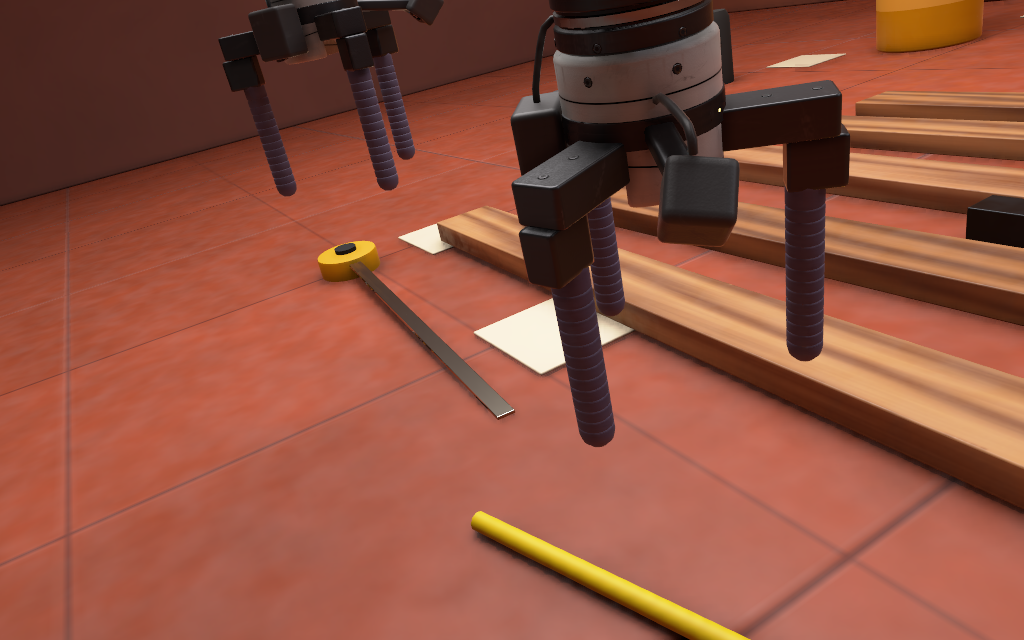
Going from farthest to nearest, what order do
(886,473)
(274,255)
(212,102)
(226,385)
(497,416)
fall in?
(212,102), (274,255), (226,385), (497,416), (886,473)

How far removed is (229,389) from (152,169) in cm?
247.1

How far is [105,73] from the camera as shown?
297.2 cm

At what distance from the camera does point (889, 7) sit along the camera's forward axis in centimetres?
201.3

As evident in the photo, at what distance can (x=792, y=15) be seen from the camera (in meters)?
3.399

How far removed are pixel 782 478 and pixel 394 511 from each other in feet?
1.039

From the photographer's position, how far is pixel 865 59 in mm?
2060

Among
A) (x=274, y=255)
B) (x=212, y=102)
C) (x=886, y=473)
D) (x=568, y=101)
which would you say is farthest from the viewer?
(x=212, y=102)

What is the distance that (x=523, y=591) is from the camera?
1.697ft

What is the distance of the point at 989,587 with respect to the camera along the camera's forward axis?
1.458 ft

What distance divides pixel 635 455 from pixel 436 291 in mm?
528

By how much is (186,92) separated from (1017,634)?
11.108 ft

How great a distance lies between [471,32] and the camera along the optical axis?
3.690 metres

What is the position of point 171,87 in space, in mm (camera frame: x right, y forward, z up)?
(-1428, 3101, 975)

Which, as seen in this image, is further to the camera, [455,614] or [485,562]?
[485,562]

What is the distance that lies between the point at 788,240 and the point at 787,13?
368.1 centimetres

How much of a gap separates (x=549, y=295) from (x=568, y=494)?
1.387ft

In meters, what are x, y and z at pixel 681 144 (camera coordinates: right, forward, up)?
(0.062, 0.272, 0.065)

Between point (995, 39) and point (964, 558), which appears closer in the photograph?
point (964, 558)

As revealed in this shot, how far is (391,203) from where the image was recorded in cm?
164.4

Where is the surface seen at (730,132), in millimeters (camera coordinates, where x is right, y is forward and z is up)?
(91, 307, 78)

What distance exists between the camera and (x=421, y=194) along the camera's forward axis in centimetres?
166.4

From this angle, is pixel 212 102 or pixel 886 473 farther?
pixel 212 102
